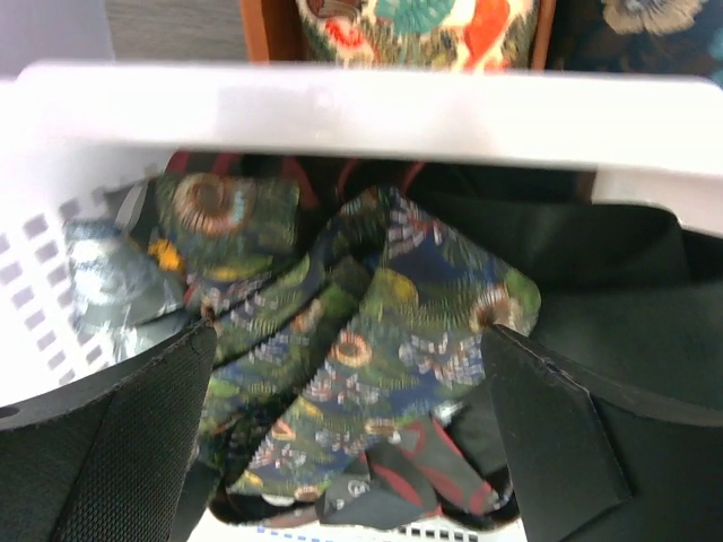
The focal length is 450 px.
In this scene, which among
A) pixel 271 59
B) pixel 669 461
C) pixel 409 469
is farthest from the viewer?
pixel 409 469

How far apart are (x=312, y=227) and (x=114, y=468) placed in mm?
102

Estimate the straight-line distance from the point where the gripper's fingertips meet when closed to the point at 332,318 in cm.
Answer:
3.5

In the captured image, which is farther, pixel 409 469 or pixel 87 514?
pixel 409 469

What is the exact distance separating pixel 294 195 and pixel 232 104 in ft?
0.129

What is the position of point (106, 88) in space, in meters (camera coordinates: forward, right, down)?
(0.094, -0.055, -0.040)

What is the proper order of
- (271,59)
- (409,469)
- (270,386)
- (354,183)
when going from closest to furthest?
(271,59), (354,183), (270,386), (409,469)

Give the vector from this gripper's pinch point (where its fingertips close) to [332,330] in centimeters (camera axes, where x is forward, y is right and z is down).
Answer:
(3.7, -0.9, 0.6)

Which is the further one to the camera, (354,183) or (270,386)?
(270,386)

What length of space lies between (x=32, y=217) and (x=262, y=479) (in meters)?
0.185

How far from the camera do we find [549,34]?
127 mm

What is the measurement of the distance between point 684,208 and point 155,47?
0.694 ft

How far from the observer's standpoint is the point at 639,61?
4.19 inches

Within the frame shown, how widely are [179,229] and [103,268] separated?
6.0 centimetres

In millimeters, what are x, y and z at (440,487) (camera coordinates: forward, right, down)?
(258, 45, 125)

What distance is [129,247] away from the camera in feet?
0.556

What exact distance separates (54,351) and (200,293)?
58 millimetres

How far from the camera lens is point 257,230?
0.427 feet

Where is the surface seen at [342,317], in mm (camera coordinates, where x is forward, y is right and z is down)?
(183, -8, 18)

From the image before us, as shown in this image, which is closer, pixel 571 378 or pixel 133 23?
pixel 571 378

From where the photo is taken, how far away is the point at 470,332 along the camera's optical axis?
154mm

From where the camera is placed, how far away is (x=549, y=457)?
0.323 ft

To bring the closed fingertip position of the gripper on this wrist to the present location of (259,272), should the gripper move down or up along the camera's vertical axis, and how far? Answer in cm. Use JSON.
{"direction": "up", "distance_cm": 1.9}

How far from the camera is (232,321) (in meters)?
0.184

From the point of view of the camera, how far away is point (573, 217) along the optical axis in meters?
0.155

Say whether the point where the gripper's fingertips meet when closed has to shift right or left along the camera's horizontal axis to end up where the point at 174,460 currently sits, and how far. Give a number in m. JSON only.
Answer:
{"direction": "left", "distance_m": 0.045}

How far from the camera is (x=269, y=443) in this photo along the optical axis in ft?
0.786
